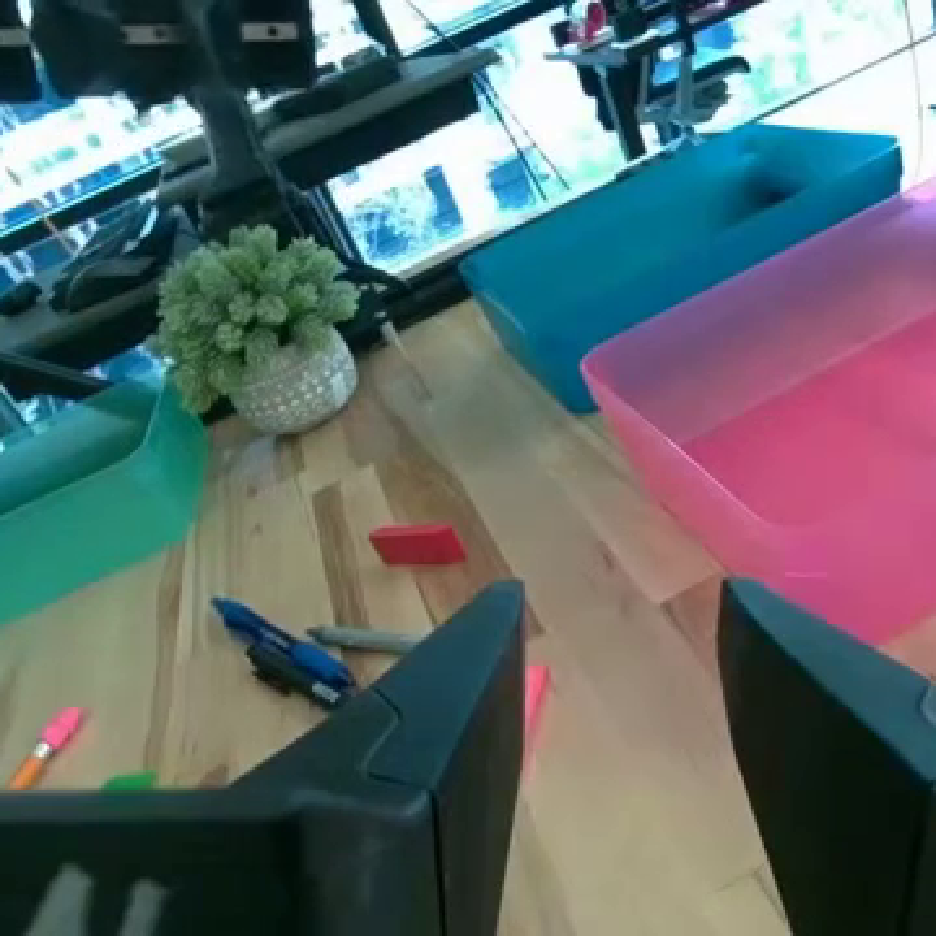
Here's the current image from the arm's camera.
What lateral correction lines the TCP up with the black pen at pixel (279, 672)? Left: 135 mm
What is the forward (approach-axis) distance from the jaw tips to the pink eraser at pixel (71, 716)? About 249 mm
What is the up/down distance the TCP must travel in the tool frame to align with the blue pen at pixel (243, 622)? Down: 161 mm
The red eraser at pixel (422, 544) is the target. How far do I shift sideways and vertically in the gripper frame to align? Left: 76 mm and down: 127 mm
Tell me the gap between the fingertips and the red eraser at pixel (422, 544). About 322 mm
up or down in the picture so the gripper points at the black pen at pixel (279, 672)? Down
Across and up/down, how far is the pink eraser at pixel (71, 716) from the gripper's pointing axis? Left: 250 mm and down: 204 mm
